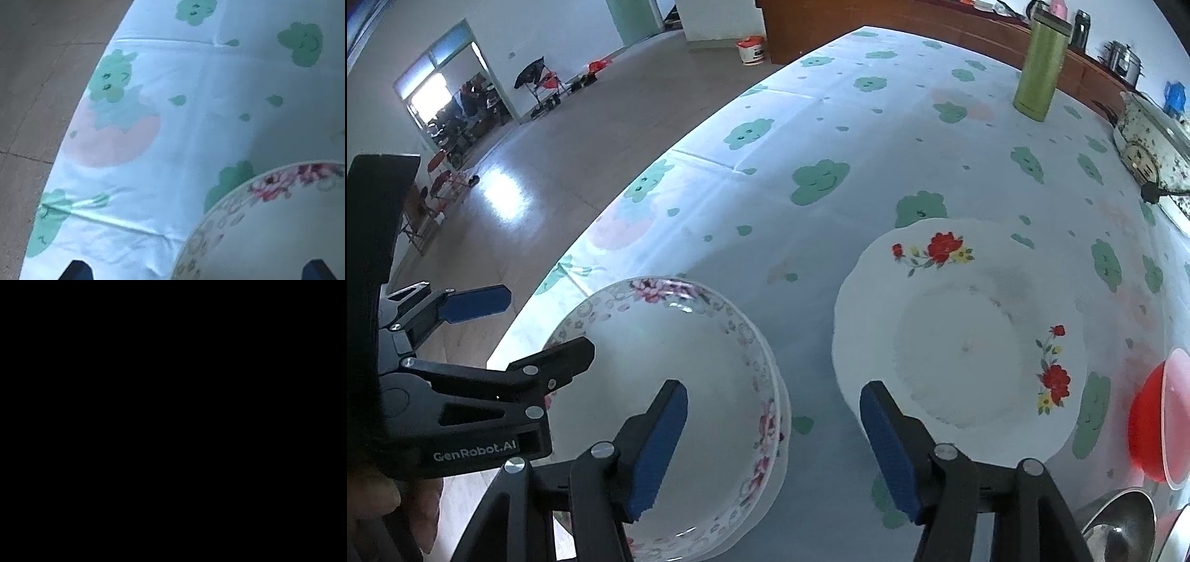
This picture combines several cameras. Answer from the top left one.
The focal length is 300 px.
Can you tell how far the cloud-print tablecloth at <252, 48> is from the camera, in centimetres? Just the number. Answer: 25.9
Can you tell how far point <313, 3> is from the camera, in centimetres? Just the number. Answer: 28.7
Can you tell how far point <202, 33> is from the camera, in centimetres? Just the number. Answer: 28.0
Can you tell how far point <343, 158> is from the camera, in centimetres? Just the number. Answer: 19.0
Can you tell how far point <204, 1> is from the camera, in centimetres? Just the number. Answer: 31.0
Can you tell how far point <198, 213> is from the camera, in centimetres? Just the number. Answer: 19.0
